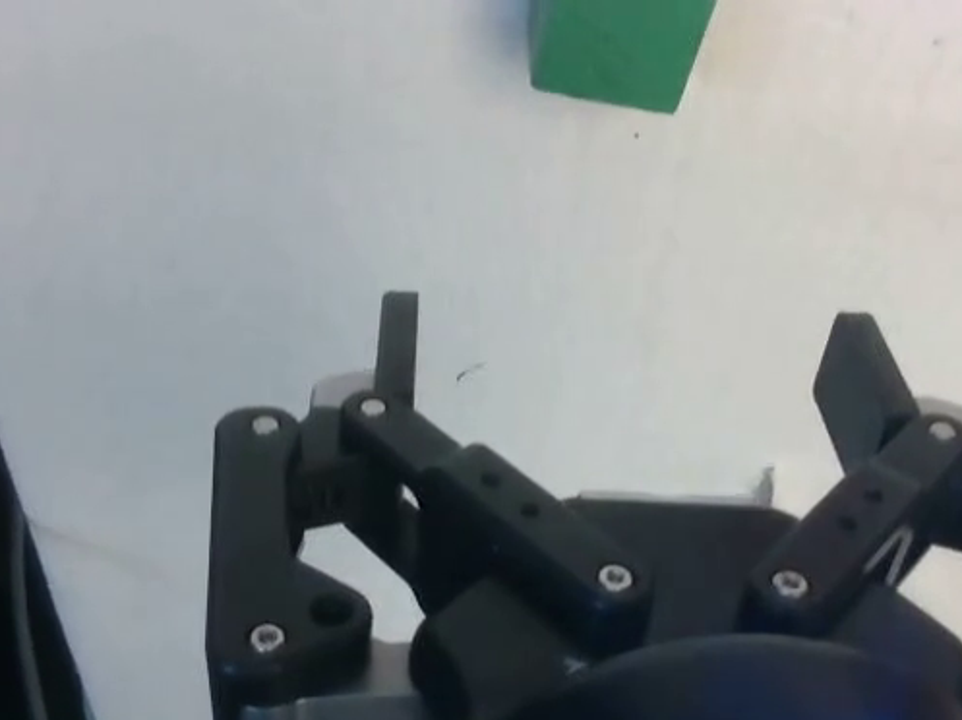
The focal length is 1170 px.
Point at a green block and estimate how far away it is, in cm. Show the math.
Position in the image: (620, 51)
Endpoints: (529, 57), (695, 57)
Span in pixels = 695 − 529 = 166 px
Physical span ≈ 5.3 cm
Distance from the camera = focal length × physical span ÷ span in pixels = 1170 × 5.3 ÷ 166 = 37.4 cm
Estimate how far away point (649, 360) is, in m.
0.526
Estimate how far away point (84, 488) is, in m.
0.602
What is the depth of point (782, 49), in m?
0.422
